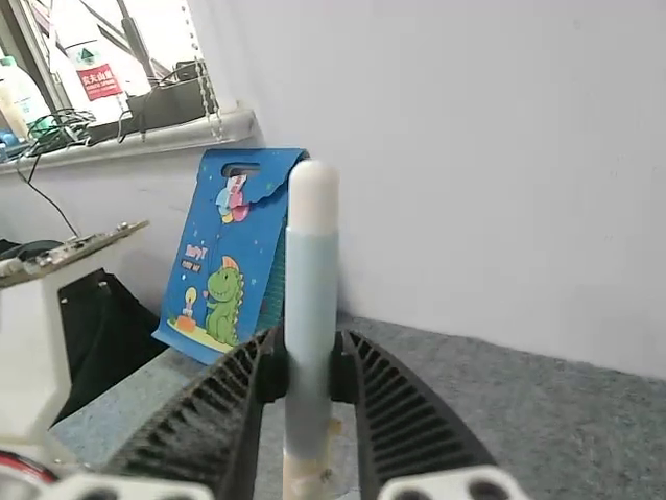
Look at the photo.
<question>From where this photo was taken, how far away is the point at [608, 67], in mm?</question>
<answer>328 mm</answer>
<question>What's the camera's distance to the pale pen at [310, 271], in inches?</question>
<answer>4.2 in</answer>
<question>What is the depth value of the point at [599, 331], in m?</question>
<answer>0.409 m</answer>
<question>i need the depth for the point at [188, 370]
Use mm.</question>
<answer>594 mm</answer>
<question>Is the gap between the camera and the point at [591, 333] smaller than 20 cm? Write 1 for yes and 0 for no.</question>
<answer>0</answer>
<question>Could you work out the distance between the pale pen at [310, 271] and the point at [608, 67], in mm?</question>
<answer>326 mm</answer>
